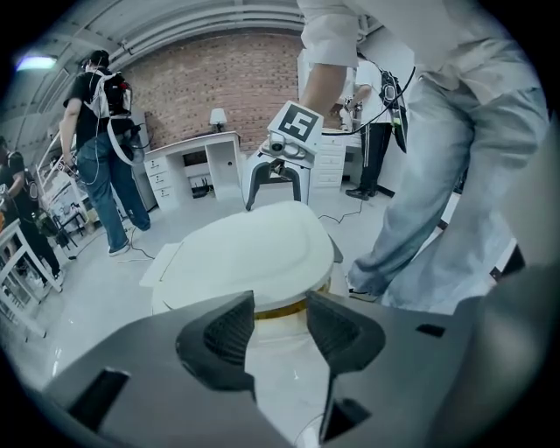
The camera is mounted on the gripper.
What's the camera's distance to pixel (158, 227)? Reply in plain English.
Depth: 105.5 centimeters.
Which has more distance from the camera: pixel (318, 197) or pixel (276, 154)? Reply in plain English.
Pixel (318, 197) is more distant.
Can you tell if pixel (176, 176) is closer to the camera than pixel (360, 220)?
no
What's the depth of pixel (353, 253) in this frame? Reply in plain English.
Close to 74.3 centimeters.
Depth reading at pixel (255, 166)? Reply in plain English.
It's 22.0 centimeters away.
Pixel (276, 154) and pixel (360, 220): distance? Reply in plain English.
About 110.5 centimeters apart.
